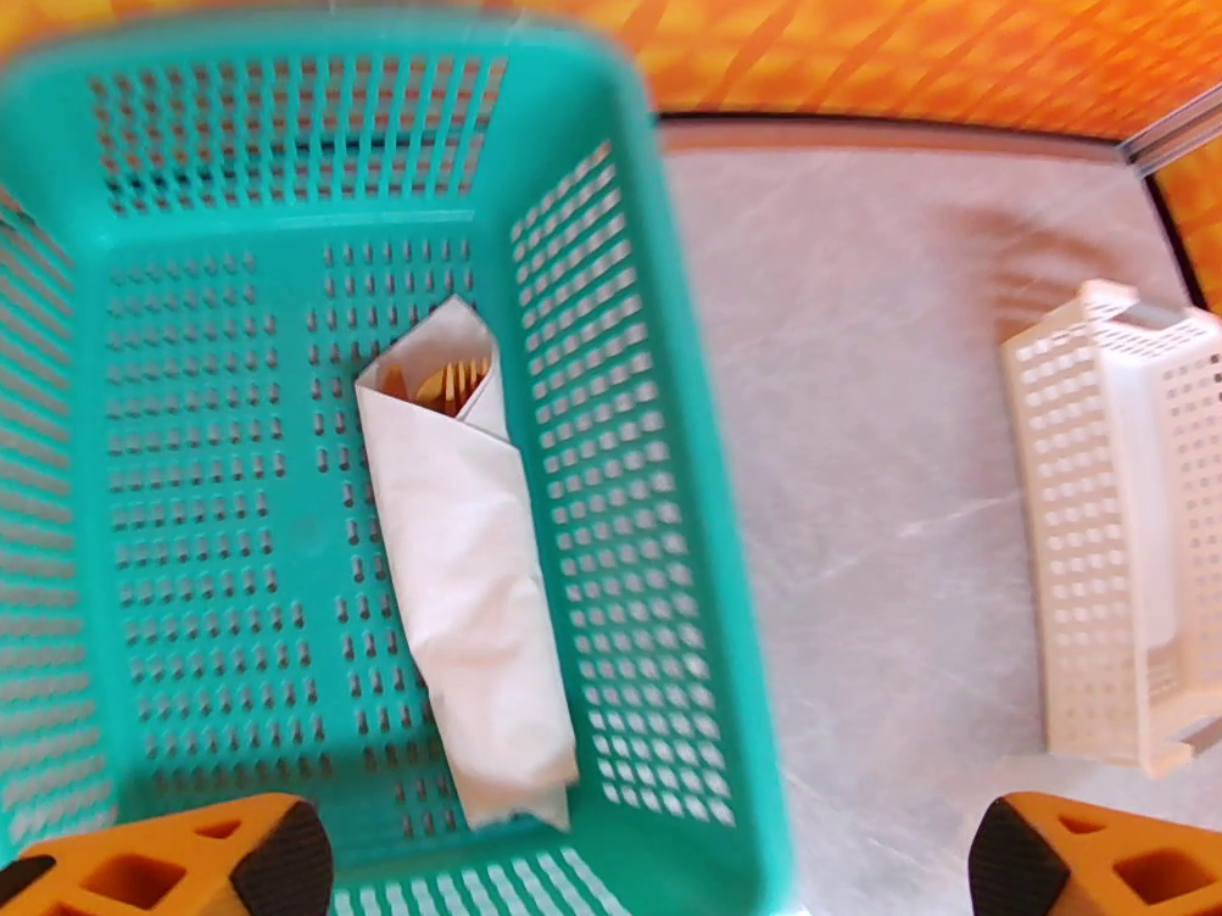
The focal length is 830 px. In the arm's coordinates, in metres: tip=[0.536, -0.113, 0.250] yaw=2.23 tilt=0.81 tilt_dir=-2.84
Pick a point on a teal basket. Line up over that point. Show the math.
Teal basket: at (199, 216)
Going straight down, the gripper lands at: (378, 696)
Error right in the picture ~ -0.096 m
Error up in the picture ~ 0.193 m
Picture right, in the arm's axes = (cos(yaw), sin(yaw)) = (cos(2.23), sin(2.23)) = (-0.612, 0.790)
Picture up, in the arm's axes = (-sin(yaw), cos(yaw)) = (-0.790, -0.612)
Move = error right * picture right + error up * picture up = -0.096 * (-0.612, 0.790) + 0.193 * (-0.790, -0.612) = (-0.094, -0.194) m
Target = tip + move = (0.536, -0.113) + (-0.094, -0.194) = (0.442, -0.307) m
Length of the move = sqrt((-0.094)**2 + (-0.194)**2) = 0.216 m
Already lined up (within 0.02 m)? 0.216 >= 0.02, so no
